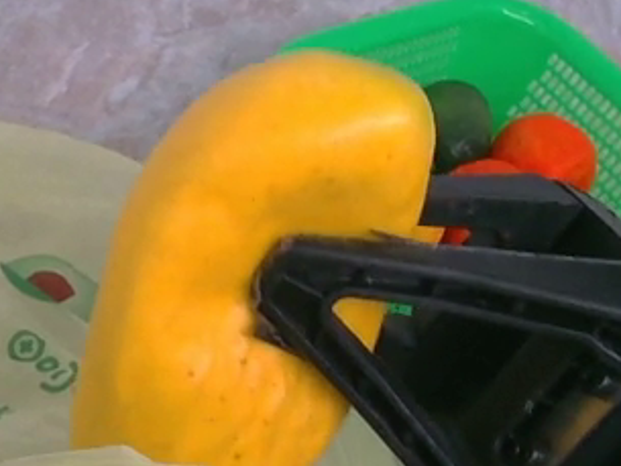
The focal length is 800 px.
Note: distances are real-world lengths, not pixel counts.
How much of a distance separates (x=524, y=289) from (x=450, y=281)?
14 mm

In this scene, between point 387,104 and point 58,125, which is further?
point 58,125

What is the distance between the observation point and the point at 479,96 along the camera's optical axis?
0.583 m

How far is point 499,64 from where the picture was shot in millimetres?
610

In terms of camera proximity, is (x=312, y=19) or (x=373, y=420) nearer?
(x=373, y=420)

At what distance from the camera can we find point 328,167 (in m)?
0.145

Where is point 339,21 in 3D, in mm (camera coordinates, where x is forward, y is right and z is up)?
(692, 23, 178)

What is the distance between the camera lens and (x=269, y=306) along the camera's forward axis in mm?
151

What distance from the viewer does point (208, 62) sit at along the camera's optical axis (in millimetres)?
613

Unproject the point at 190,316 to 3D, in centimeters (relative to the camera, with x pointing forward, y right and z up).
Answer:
(14.8, -2.3, -1.6)

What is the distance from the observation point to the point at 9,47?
56.3cm

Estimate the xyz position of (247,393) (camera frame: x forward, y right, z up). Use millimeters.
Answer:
(156, -13, -32)

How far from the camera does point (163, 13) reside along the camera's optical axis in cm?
63.4

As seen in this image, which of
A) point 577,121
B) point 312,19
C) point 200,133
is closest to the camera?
point 200,133

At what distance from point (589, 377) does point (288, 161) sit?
0.075m

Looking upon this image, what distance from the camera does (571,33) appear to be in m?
0.588

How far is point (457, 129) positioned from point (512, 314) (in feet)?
1.376

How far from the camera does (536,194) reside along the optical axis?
7.61 inches

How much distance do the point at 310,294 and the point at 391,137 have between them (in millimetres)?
32

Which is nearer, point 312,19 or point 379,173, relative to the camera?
point 379,173

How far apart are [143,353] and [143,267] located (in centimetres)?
1.6

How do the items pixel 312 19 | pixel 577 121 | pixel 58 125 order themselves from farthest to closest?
pixel 312 19, pixel 577 121, pixel 58 125
